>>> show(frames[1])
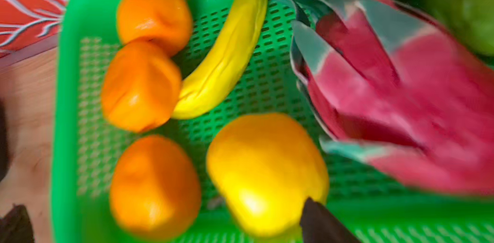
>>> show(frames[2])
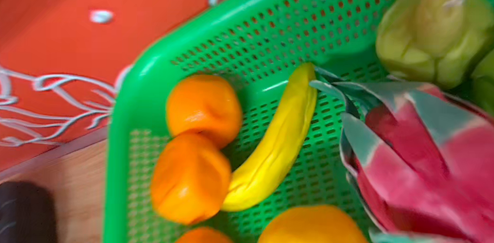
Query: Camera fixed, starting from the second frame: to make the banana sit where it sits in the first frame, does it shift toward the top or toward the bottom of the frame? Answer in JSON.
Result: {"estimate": "toward the top"}
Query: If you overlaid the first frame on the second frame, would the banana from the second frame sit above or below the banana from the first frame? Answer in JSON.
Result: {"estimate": "below"}
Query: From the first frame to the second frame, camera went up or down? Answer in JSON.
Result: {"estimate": "up"}
